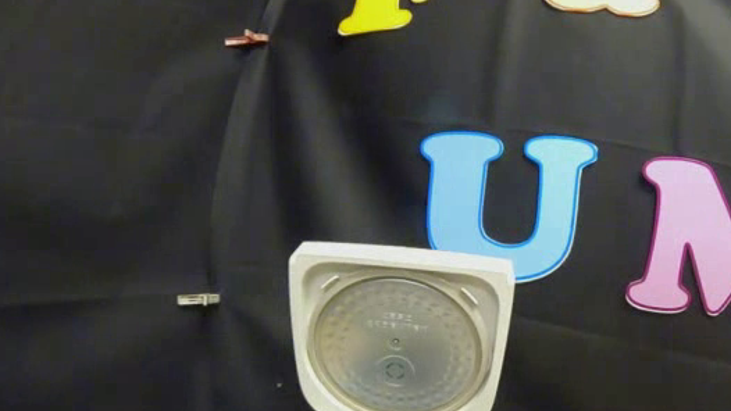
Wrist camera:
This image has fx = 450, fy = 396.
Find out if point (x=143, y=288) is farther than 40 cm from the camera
Yes.

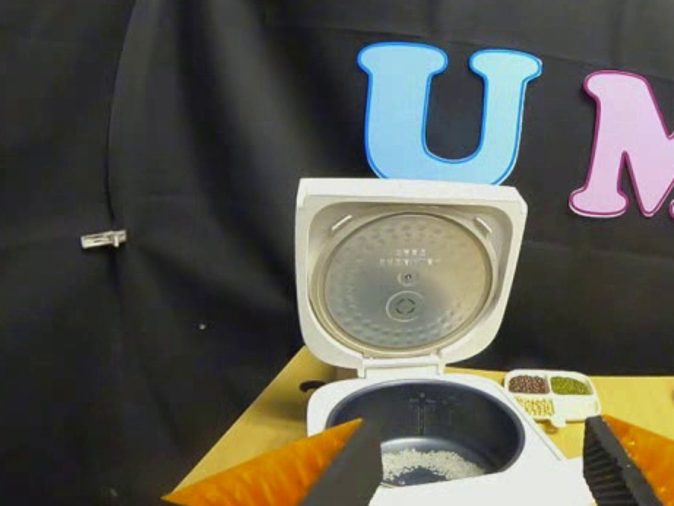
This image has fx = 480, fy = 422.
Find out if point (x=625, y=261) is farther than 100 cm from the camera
No.

